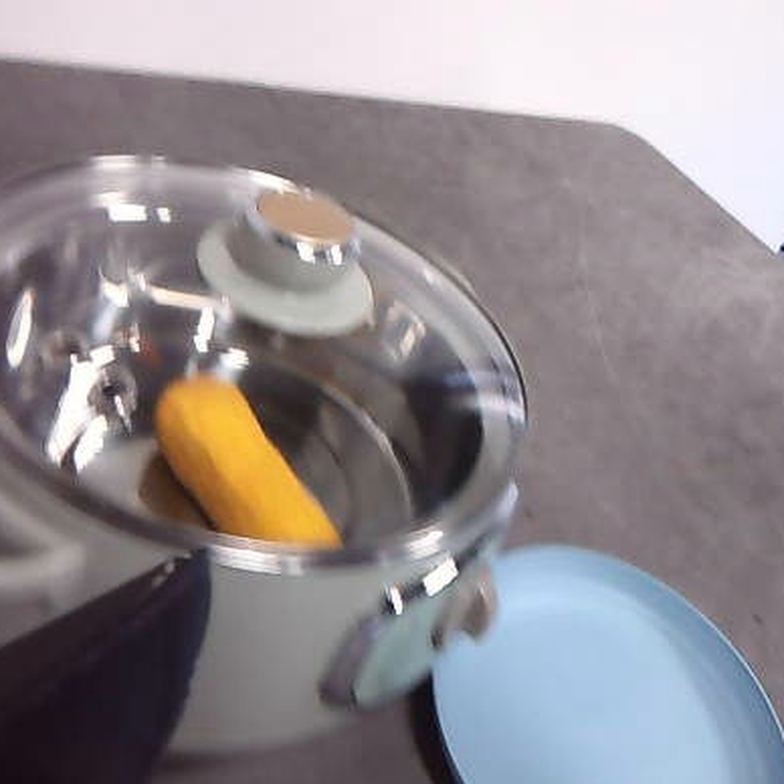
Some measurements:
Operator: Sorting the corn and the lid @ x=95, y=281 by pixel row counted from the top, smallest first, which ends up first in the list: the lid or the corn?
Robot: the lid
Operator: Would a robot be mistaken if it reported that the corn appears right of the lid in the camera image?
Robot: no
Operator: If the corn were nudged slightly leftward in the image, would it get farther sideways from the lid?
Robot: no
Operator: If I push the plate @ x=617, y=740 from its left side, will it move away from the centre or toward the centre of the photo?
Robot: away from the centre
